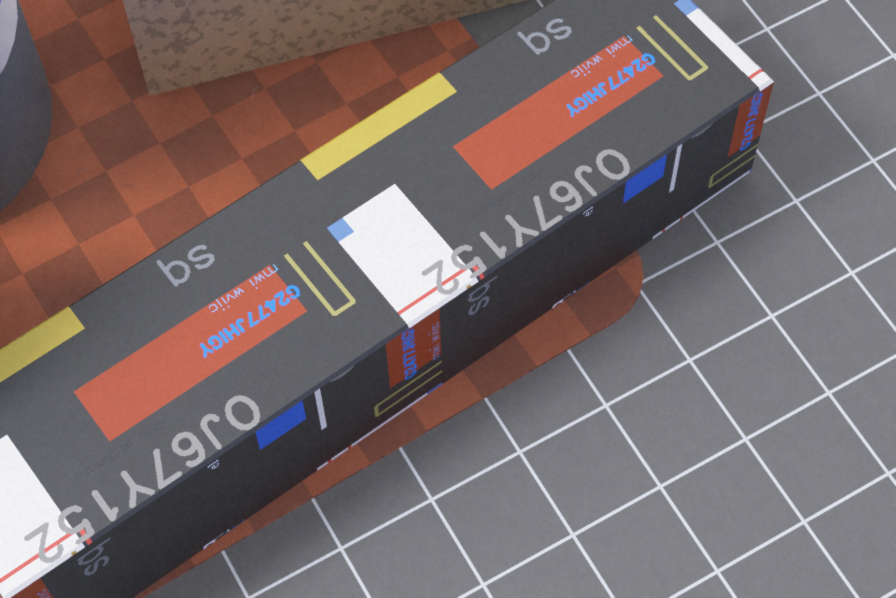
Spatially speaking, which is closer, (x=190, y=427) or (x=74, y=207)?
(x=190, y=427)

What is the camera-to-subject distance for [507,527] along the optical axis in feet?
1.325

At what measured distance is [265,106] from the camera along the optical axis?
45.7cm

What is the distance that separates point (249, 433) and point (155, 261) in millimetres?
46

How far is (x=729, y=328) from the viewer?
0.426 metres

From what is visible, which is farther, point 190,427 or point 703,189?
point 703,189

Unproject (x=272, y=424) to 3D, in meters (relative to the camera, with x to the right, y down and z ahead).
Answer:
(-0.037, 0.026, 0.374)

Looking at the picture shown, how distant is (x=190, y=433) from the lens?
0.371m

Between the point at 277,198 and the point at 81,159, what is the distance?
0.077 metres

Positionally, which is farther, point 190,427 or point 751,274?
point 751,274

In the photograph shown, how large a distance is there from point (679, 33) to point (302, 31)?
0.321 feet

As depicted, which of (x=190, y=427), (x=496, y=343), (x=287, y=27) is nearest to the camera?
(x=190, y=427)

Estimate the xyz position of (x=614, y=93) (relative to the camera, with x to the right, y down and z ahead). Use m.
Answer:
(0.038, -0.047, 0.409)

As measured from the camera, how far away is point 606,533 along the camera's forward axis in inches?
15.86

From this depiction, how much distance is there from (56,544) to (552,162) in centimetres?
13.5

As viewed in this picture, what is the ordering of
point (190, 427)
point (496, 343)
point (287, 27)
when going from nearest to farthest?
point (190, 427) < point (496, 343) < point (287, 27)

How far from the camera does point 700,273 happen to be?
0.433 m

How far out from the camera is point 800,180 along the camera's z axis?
1.461 feet

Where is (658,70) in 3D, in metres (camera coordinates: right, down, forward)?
(0.048, -0.052, 0.412)

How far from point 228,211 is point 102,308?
35 mm

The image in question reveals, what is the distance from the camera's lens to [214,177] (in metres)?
0.447

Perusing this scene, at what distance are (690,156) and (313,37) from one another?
10.6 cm

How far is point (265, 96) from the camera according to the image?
18.04 inches
